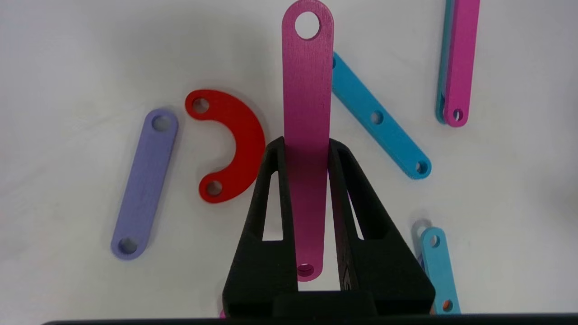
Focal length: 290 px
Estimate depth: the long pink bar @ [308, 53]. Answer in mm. Approximately 104 mm.
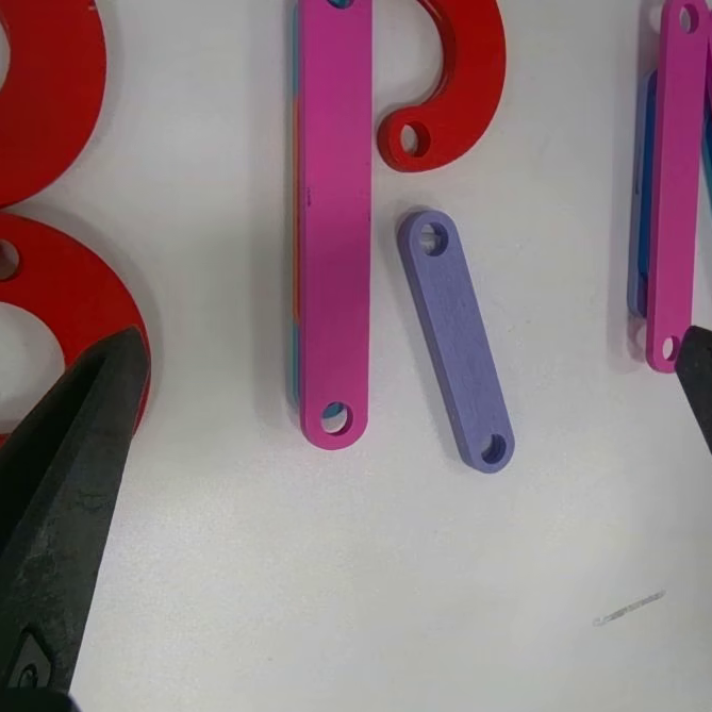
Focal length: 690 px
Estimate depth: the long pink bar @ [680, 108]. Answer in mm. Approximately 236 mm.
